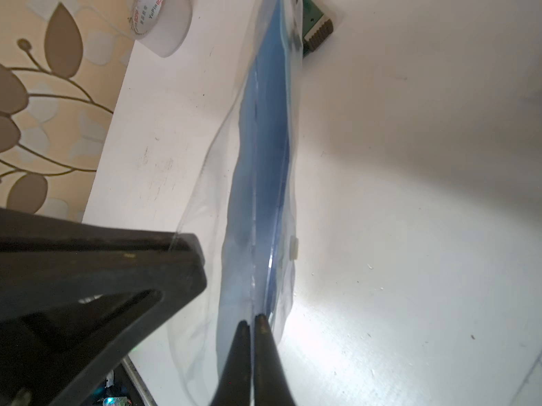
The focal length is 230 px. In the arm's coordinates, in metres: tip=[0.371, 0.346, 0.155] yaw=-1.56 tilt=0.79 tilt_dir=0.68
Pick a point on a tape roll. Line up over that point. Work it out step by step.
Tape roll: pixel (160, 19)
Spot straight below the gripper: (329, 278)
Offset right in the image ≈ -0.214 m
Offset up in the image ≈ 0.321 m
Image right, in the arm's axes = (cos(yaw), sin(yaw)) = (cos(-1.56), sin(-1.56)) = (0.011, -1.000)
Image up, in the arm's axes = (-sin(yaw), cos(yaw)) = (1.000, 0.011)
Move = offset right × image right + offset up × image up = -0.214 × (0.011, -1.000) + 0.321 × (1.000, 0.011) = (0.319, 0.218) m
Goal = tip + move = (0.371, 0.346) + (0.319, 0.218) = (0.690, 0.564) m
Length of the move = √(0.319² + 0.218²) = 0.386 m
Lined up before the move (within 0.02 m)? 0.386 ≥ 0.02, so no
